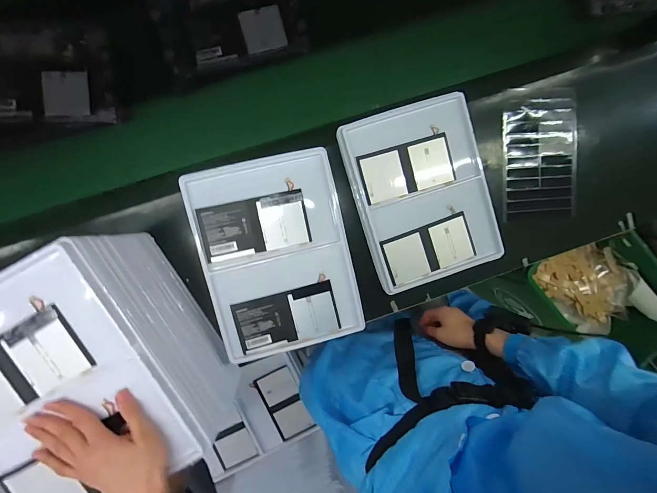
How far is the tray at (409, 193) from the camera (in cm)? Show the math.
Edges: (397, 108), (445, 277)
True size: about 33.0 cm
Size in the image = sqrt((445 - 397)^2 + (277 - 108)^2) = 176 px
Focal length: about 320 px
Distance from the camera = focal length * true size / size in the image = 320 * 33.0 / 176 = 60.0 cm
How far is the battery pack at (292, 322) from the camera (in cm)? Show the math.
Edges: (236, 330), (335, 304)
True size: about 17.8 cm
Size in the image = sqrt((335 - 236)^2 + (330 - 304)^2) = 102 px
Distance from the camera = focal length * true size / size in the image = 320 * 17.8 / 102 = 55.8 cm
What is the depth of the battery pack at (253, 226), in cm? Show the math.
Edges: (201, 237), (307, 216)
True size: about 18.1 cm
Size in the image = sqrt((307 - 201)^2 + (237 - 216)^2) = 108 px
Distance from the camera = focal length * true size / size in the image = 320 * 18.1 / 108 = 53.6 cm
